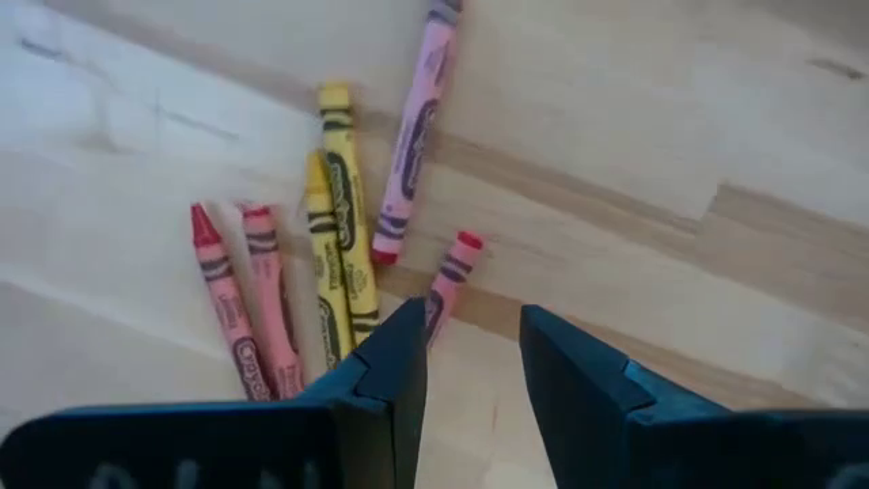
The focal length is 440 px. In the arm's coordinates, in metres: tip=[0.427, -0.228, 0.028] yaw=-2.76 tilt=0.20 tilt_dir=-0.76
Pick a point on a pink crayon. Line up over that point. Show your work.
Pink crayon: at (414, 129)
Going straight down, the gripper lands at: (484, 285)
Error right in the picture ≈ -0.021 m
Error up in the picture ≈ 0.048 m
Picture right, in the arm's axes = (cos(yaw), sin(yaw)) = (cos(-2.76), sin(-2.76)) = (-0.928, -0.372)
Picture up, in the arm's axes = (-sin(yaw), cos(yaw)) = (0.372, -0.928)
Move = error right * picture right + error up * picture up = -0.021 * (-0.928, -0.372) + 0.048 * (0.372, -0.928) = (0.037, -0.037) m
Goal = tip + move = (0.427, -0.228) + (0.037, -0.037) = (0.464, -0.265) m
Length of the move = sqrt(0.037^2 + (-0.037)^2) = 0.052 m
Lined up before the move (within 0.02 m)? 0.052 >= 0.02, so no
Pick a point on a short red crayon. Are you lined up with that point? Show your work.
Short red crayon: at (448, 279)
Going straight down, the gripper lands at: (484, 285)
Error right in the picture ≈ -0.012 m
Error up in the picture ≈ 0.004 m
Picture right, in the arm's axes = (cos(yaw), sin(yaw)) = (cos(-2.76), sin(-2.76)) = (-0.928, -0.372)
Picture up, in the arm's axes = (-sin(yaw), cos(yaw)) = (0.372, -0.928)
Move = error right * picture right + error up * picture up = -0.012 * (-0.928, -0.372) + 0.004 * (0.372, -0.928) = (0.013, 0.001) m
Goal = tip + move = (0.427, -0.228) + (0.013, 0.001) = (0.440, -0.227) m
Length of the move = sqrt(0.013^2 + 0.001^2) = 0.013 m
Lined up (within 0.02 m)? 0.013 < 0.02, so yes
